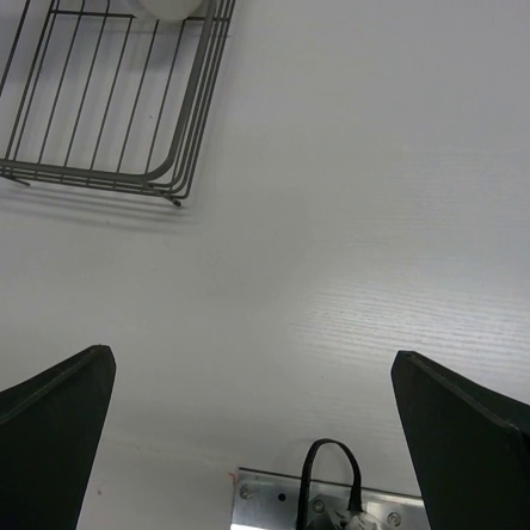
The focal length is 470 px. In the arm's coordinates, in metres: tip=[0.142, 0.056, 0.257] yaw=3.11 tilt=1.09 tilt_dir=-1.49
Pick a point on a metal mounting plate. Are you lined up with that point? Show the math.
Metal mounting plate: at (263, 511)
Where the gripper would land if lowered vertically: (319, 383)
Gap right in the picture ≈ -0.046 m
Gap up in the picture ≈ -0.100 m
Picture right, in the arm's axes = (cos(yaw), sin(yaw)) = (cos(3.11), sin(3.11)) = (-1.000, 0.032)
Picture up, in the arm's axes = (-sin(yaw), cos(yaw)) = (-0.032, -1.000)
Move = gap right * picture right + gap up * picture up = -0.046 * (-1.000, 0.032) + (-0.100) * (-0.032, -1.000) = (0.049, 0.099) m
Goal = tip + move = (0.142, 0.056) + (0.049, 0.099) = (0.191, 0.155) m
Distance to move = sqrt(0.049^2 + 0.099^2) = 0.110 m
Lined up (within 0.02 m)? 0.110 >= 0.02, so no
